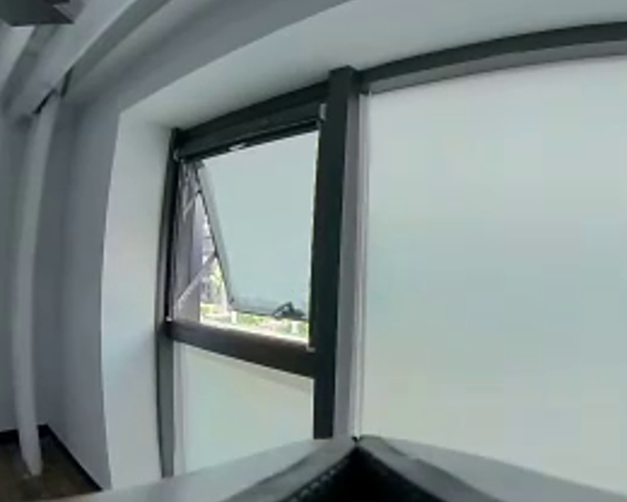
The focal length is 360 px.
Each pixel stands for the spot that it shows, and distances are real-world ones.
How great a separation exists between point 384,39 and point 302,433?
3.878 feet

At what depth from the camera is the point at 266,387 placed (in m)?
1.22

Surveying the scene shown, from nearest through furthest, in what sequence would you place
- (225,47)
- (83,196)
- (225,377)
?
(225,47) < (225,377) < (83,196)

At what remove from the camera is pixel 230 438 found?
134.0cm

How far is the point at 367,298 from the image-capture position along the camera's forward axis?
3.327 feet

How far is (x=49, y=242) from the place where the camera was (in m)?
1.77

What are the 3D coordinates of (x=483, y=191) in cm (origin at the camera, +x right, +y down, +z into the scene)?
(41.6, -14.8, 83.1)

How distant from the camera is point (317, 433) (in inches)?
38.72

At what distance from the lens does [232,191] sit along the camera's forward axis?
1.51 m

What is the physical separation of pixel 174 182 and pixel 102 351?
746 mm

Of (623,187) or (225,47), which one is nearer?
(623,187)

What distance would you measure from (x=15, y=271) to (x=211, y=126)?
122.7 cm

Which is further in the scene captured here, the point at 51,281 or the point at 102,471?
the point at 51,281

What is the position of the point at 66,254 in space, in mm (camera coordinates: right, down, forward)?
(-1247, 15, 1686)

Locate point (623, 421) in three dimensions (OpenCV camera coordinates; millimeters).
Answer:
(672, 378, 590)

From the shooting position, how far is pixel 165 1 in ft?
3.33

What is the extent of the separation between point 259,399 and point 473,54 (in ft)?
4.14

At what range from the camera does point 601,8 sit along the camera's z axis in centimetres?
54.8

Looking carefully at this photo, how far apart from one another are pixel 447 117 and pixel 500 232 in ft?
1.12

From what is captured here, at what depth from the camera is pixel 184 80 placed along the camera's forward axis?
1.10 meters

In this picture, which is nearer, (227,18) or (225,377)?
(227,18)

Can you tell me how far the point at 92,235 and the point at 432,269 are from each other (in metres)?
1.35

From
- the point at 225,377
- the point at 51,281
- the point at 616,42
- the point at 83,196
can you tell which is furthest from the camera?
the point at 51,281
